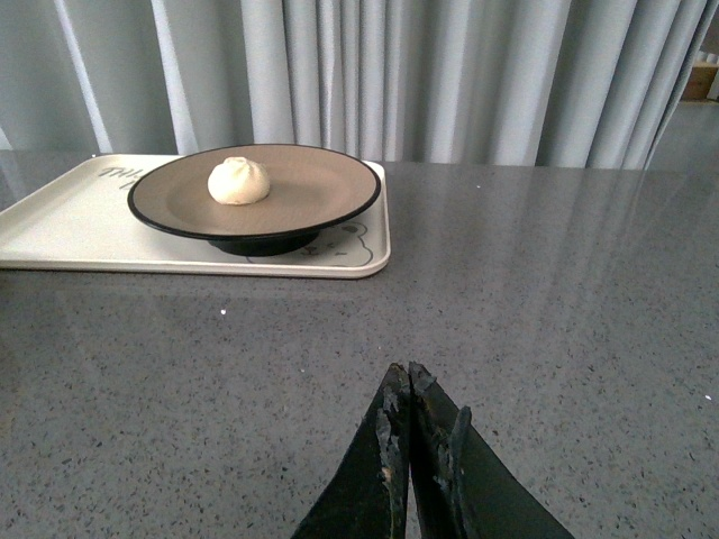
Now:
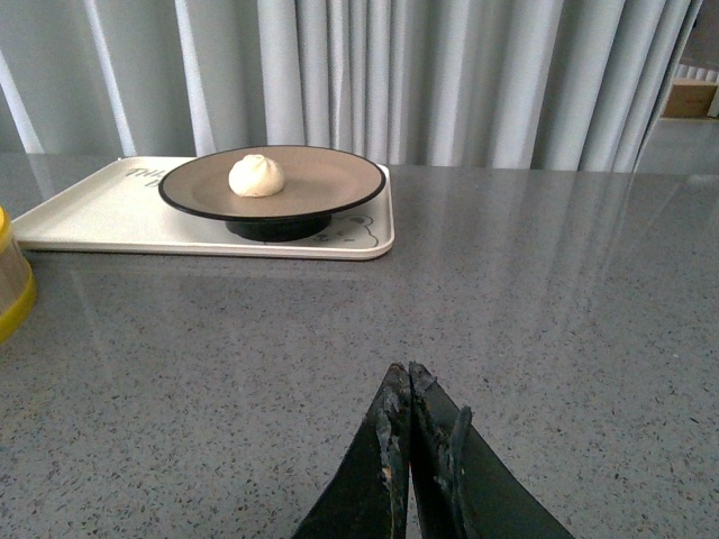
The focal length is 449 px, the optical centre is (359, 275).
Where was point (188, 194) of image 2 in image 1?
[161, 204]
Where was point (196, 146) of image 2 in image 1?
[177, 142]
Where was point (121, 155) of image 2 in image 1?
[96, 152]
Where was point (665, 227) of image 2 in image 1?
[683, 234]
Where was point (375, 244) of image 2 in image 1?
[369, 258]
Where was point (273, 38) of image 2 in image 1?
[257, 26]
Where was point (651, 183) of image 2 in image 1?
[664, 182]
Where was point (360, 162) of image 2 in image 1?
[352, 163]
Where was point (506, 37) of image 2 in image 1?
[510, 24]
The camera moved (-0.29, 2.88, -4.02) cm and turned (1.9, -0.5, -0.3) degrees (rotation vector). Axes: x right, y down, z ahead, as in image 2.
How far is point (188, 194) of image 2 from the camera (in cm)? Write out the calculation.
Same point in image 1: (161, 204)
Lens distortion: small
Corrected for the turn = (161, 204) rotated by (-1.9, 0.5, 0.3) degrees = (167, 218)
Parallax in y = 218 - 194 = 24 px
Pixels from centre = 218 - 275 = -57 px
Depth = (focal length * move down - pixels from centre * move ahead) / parallax = (449 * 2.88 - (-57) * (-4.02)) / 24 = (1293.12 - 229.14) / 24 = 1063.98 / 24 = 44.3 cm
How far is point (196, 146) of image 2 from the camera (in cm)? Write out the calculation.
Same point in image 1: (177, 142)
Lens distortion: small
Corrected for the turn = (177, 142) rotated by (-1.9, 0.5, 0.3) degrees = (184, 158)
Parallax in x = 184 - 196 = -12 px
Pixels from centre = 184 - 359 = -175 px
Depth = (focal length * move right - pixels from centre * move ahead) / parallax = (449 * (-0.29) - (-175) * (-4.02)) / (-12) = (-130.21 - 703.5) / (-12) = -833.71 / (-12) = 69.5 cm
